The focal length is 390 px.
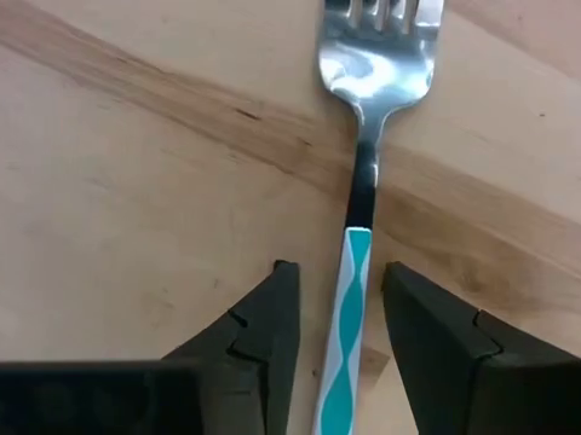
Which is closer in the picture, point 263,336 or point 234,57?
point 263,336

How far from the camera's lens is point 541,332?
105 mm

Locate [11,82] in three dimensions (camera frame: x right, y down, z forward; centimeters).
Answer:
(-6.8, -3.3, 9.8)

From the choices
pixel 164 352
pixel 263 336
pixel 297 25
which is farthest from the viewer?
pixel 164 352

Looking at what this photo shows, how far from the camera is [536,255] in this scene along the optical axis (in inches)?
3.95

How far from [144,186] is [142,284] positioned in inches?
1.05

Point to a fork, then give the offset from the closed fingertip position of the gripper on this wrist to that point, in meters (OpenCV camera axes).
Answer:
(366, 73), offset (0.001, -0.052, -0.017)

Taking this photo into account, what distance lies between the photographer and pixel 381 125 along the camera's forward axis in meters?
0.094

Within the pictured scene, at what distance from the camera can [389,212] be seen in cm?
10.0

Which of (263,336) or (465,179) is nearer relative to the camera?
(263,336)

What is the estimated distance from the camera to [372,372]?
0.110 metres

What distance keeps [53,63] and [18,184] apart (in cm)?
3.2

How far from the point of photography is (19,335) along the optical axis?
113 millimetres

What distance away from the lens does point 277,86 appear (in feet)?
0.312

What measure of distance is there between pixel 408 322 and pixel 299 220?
0.120ft

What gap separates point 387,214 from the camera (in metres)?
0.100

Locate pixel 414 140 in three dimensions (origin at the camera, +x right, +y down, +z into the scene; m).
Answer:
(0.031, -0.019, 0.096)

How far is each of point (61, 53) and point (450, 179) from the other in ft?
0.328
